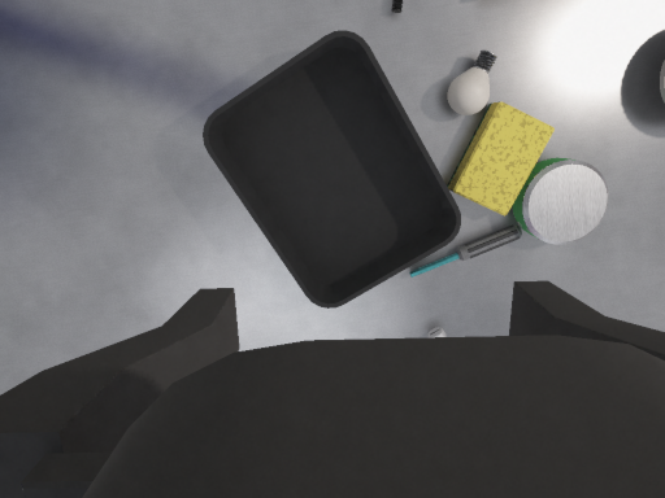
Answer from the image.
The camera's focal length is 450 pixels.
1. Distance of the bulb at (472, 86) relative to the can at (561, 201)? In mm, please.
It's about 144 millimetres.
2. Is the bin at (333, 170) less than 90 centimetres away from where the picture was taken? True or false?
True
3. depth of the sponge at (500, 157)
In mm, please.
Depth: 432 millimetres.
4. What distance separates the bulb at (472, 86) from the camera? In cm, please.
Somewhere near 40.7 centimetres.
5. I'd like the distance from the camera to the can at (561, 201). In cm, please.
It's 43.8 centimetres away.
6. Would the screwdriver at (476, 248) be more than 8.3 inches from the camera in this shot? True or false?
True
